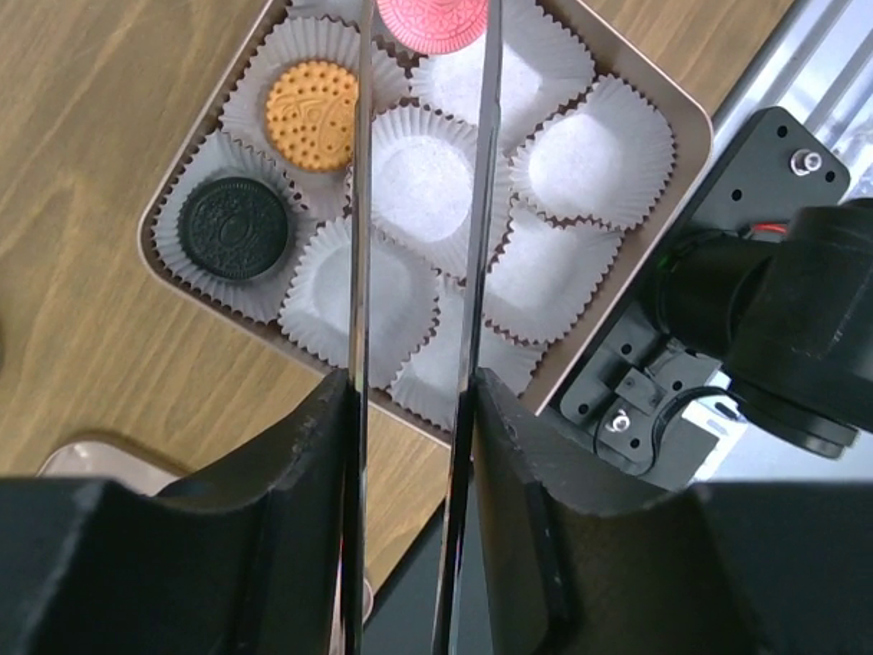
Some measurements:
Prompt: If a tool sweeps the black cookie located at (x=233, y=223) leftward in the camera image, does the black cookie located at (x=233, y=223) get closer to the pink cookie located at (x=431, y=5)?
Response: no

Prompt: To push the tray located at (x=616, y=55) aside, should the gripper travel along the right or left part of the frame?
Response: right

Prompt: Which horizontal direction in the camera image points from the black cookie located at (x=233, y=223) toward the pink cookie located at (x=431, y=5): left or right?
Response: right

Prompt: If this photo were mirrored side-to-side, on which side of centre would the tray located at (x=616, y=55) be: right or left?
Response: left

